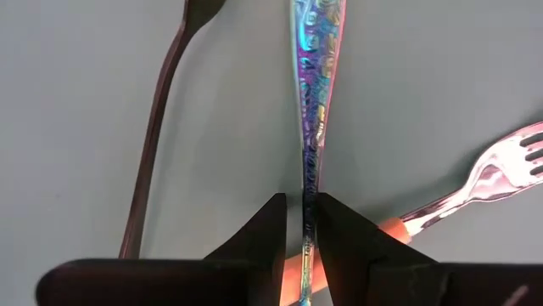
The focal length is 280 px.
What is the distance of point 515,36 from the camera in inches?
3.45

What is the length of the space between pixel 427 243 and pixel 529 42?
77 millimetres

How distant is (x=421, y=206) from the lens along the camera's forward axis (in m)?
0.105

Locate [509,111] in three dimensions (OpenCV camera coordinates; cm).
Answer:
(8.2, -1.5, 9.4)

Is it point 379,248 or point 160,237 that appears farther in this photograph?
point 160,237

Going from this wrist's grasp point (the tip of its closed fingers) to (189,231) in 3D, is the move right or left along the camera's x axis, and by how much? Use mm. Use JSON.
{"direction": "left", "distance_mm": 45}

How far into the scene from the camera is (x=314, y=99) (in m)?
0.095

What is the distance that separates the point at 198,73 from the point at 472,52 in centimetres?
9.2

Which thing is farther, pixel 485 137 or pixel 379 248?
pixel 485 137

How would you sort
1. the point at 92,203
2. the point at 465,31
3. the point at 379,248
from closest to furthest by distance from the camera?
1. the point at 379,248
2. the point at 465,31
3. the point at 92,203

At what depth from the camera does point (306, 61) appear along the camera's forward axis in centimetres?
9.2

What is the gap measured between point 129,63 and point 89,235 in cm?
7.4

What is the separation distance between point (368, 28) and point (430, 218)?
7.2 cm

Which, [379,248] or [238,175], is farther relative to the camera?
[238,175]

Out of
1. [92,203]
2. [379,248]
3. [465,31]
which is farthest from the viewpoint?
[92,203]

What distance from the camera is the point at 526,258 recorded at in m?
0.107

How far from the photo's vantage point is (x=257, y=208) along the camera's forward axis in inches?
4.26

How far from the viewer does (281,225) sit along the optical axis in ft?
0.251

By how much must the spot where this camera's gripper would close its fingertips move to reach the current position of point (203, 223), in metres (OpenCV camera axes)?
(-0.039, 0.008, 0.002)

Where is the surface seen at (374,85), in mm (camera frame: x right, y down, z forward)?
(34, -24, 94)

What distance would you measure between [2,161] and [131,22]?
0.251 feet

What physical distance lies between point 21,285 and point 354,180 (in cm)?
15.4

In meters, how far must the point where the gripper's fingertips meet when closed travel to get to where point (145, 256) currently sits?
0.070

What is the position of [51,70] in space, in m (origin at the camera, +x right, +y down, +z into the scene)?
(-0.078, -0.030, 0.096)

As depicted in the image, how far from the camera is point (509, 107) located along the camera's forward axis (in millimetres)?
94

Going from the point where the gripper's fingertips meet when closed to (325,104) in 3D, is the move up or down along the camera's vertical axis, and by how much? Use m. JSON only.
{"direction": "up", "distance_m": 0.037}

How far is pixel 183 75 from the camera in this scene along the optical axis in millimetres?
95
